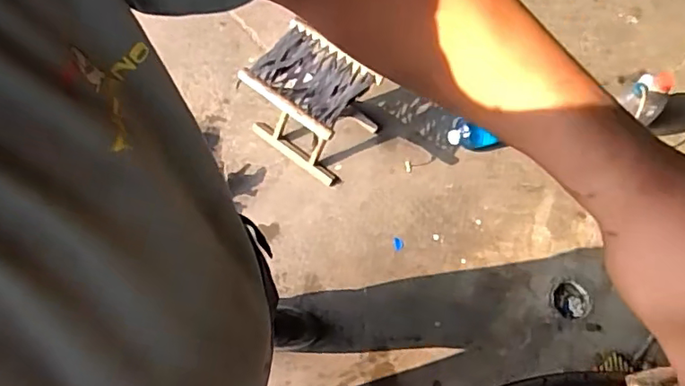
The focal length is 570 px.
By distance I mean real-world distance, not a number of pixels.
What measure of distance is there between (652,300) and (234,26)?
1.64 m

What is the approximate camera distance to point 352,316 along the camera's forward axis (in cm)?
148.5

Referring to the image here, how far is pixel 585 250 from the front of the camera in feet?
5.04

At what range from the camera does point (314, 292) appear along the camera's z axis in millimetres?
1514

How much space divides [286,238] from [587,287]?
32.31 inches

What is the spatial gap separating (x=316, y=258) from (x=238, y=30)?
2.481 feet

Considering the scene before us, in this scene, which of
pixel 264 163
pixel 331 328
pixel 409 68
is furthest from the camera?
pixel 264 163

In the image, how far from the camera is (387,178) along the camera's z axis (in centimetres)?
163.4

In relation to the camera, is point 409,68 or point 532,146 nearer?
point 532,146

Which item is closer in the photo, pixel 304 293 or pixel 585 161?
pixel 585 161

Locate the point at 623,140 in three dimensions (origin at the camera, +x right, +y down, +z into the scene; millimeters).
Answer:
(150, -28, 302)

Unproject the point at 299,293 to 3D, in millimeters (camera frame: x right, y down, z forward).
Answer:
(-115, 267, 1511)

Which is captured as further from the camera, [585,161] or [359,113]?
[359,113]

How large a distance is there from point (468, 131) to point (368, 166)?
0.30 m

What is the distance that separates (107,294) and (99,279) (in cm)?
1.2

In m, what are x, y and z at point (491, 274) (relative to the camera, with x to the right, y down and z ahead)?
(0.405, 0.220, 1.544)

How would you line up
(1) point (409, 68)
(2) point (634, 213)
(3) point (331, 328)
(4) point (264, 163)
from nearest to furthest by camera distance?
(2) point (634, 213) → (1) point (409, 68) → (3) point (331, 328) → (4) point (264, 163)

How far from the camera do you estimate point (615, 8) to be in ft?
5.84

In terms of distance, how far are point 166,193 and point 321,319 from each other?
1.18 metres

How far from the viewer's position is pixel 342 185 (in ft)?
5.31

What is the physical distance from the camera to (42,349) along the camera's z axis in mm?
253

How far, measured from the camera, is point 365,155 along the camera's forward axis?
1.66 m

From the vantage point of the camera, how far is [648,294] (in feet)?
1.01
